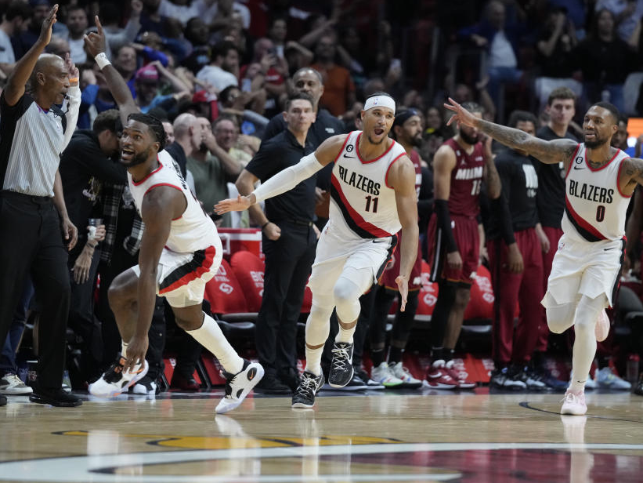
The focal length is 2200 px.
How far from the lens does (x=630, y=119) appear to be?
101ft

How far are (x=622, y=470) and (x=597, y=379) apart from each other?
12645mm

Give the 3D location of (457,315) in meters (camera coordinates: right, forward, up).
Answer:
(1.32, 21.28, -0.71)

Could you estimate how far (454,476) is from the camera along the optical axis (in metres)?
9.80

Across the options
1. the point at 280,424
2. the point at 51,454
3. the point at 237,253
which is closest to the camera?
the point at 51,454

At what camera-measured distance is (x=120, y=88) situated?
15.5m

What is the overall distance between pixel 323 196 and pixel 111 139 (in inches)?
123

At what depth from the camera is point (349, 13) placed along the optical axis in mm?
33875

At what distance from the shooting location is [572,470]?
10.4m

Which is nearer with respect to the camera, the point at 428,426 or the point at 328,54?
the point at 428,426

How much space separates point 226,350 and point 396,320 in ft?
20.0

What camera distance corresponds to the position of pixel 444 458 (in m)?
11.0

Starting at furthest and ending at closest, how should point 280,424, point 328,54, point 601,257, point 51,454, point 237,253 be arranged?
point 328,54 > point 237,253 > point 601,257 > point 280,424 > point 51,454

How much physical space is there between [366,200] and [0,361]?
12.2ft

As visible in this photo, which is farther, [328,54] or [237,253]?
[328,54]

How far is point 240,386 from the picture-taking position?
15.1 metres

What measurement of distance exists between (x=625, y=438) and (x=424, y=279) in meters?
8.92

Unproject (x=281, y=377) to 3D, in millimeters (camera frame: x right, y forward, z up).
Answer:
(-347, 19126, -1179)

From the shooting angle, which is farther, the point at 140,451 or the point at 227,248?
the point at 227,248

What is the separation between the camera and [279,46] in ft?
99.4

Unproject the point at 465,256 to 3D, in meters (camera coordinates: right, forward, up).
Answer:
(1.38, 21.10, -0.15)

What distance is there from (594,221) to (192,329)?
369cm

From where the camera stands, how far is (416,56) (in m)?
33.2
